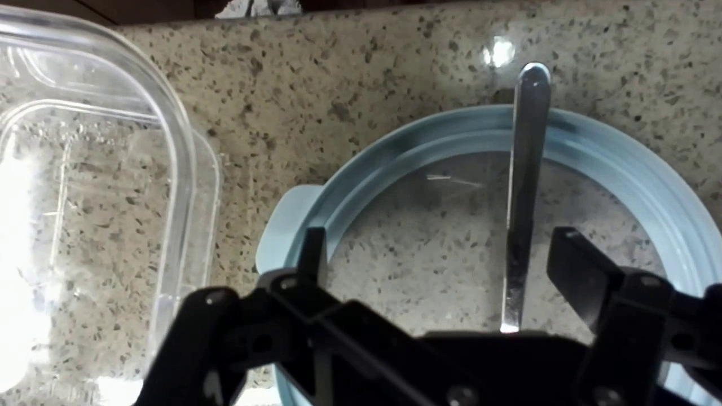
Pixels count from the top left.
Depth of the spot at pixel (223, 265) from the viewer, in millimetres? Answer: 183 millimetres.
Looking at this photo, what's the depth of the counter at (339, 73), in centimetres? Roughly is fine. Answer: 18 centimetres.
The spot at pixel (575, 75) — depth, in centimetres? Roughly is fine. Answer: 17 centimetres.
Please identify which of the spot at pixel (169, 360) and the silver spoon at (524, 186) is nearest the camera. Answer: The spot at pixel (169, 360).
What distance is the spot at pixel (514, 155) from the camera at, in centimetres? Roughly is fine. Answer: 16 centimetres.
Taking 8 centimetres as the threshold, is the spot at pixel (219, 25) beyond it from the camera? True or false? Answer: True.
